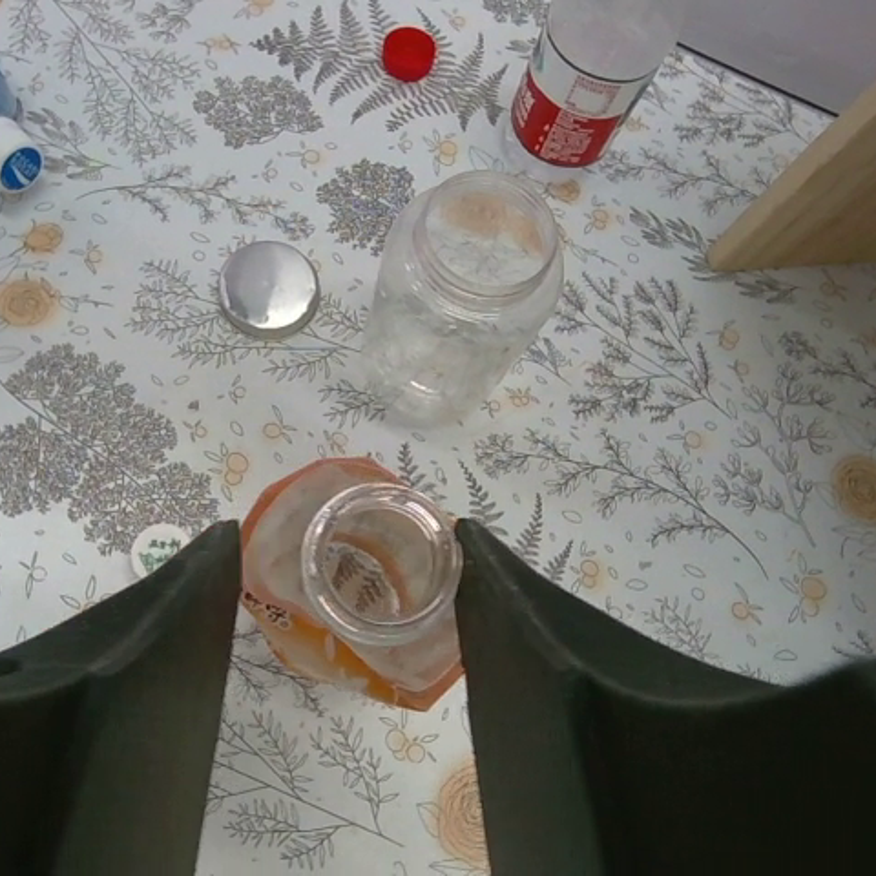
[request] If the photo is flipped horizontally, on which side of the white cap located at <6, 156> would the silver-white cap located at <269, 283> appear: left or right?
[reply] Left.
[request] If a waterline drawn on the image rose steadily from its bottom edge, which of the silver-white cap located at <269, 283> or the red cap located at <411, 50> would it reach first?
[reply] The silver-white cap.
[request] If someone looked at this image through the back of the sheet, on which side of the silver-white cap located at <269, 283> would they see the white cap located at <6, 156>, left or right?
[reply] Right.
